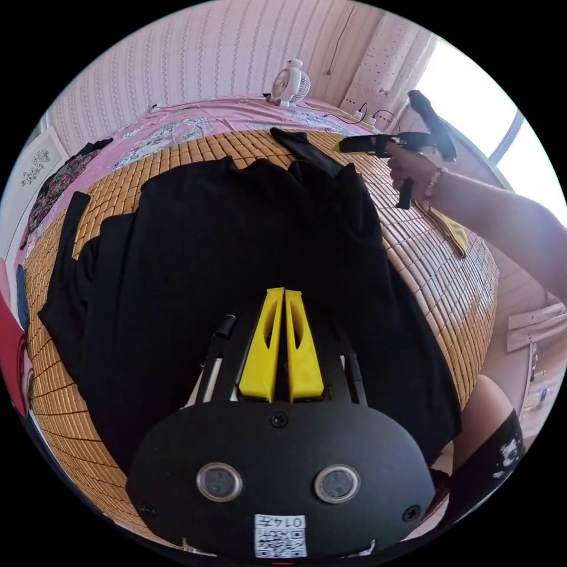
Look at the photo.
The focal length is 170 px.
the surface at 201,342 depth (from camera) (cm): 18.9
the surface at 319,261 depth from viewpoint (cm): 26.1
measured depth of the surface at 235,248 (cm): 24.6
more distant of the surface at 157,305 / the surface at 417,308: surface at 417,308
